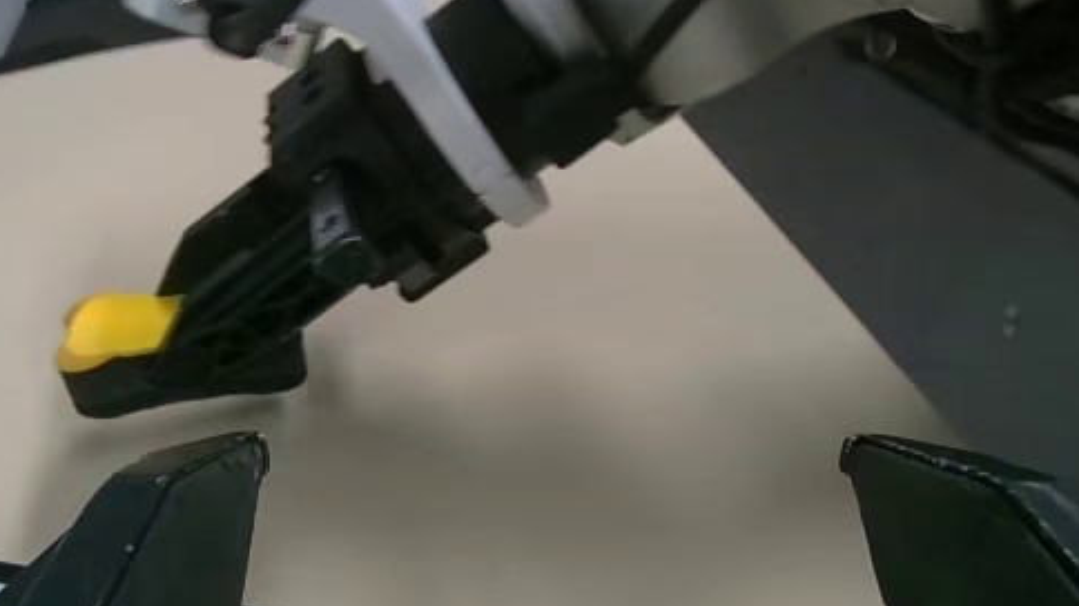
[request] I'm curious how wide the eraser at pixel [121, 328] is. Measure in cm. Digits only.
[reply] 2.0
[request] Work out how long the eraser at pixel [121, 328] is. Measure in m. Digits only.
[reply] 0.034
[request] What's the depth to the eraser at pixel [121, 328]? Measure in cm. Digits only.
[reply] 24.4
